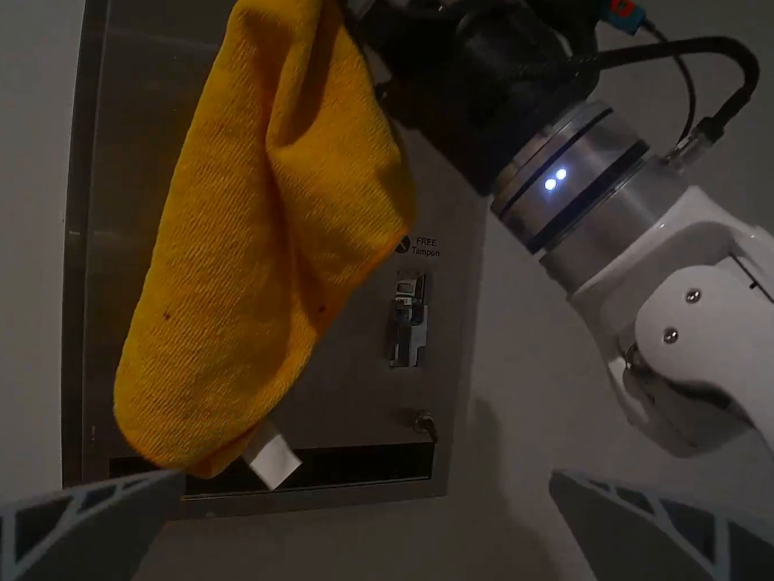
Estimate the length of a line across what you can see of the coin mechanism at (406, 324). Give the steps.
Actual size ≈ 7.4 cm
Edge pixels: (405, 367), (408, 278)
Size in pixels = √((408 - 405)² + (367 - 278)²) = 89 px
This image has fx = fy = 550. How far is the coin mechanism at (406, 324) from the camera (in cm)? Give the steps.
Distance from the camera = focal length × actual size / size in pixels = 550 × 7.4 / 89 = 45.7 cm
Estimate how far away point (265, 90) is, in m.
0.250
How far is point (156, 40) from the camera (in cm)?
35.1
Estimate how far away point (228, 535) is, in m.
0.469
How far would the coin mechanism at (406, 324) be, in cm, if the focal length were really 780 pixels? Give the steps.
Distance from the camera = focal length × actual size / size in pixels = 780 × 7.4 / 89 = 64.9 cm
